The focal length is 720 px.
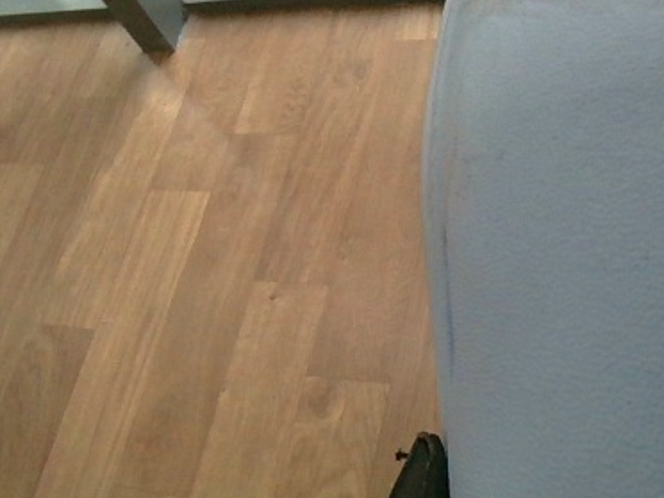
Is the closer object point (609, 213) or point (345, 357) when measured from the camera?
point (609, 213)

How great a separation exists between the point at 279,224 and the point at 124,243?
0.23 metres

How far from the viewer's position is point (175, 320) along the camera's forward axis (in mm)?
890

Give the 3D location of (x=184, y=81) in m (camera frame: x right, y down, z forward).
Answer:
(-0.222, -0.254, 1.130)

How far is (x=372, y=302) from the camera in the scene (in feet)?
2.62

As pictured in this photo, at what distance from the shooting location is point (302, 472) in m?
0.72

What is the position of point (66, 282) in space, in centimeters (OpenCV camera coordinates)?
(-35.4, 4.7, 98.4)

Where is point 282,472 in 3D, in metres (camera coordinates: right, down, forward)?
(-0.050, 0.231, 0.727)

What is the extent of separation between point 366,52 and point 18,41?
2.233 feet

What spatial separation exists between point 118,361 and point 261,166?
12.24 inches

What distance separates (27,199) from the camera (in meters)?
1.10

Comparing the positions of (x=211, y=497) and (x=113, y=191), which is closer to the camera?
(x=211, y=497)

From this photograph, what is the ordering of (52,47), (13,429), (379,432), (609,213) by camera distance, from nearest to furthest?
1. (609,213)
2. (379,432)
3. (13,429)
4. (52,47)

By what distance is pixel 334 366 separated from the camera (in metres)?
0.77

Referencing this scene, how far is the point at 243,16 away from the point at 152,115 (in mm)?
217

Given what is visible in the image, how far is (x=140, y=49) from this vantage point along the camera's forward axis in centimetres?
121.7

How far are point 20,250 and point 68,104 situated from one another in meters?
0.27

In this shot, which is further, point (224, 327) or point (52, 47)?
point (52, 47)

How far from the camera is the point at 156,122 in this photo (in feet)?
3.61

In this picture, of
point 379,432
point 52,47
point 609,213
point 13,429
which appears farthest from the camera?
point 52,47

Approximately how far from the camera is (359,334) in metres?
0.78

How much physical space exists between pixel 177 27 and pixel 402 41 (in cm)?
41.8

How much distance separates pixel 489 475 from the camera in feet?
0.25
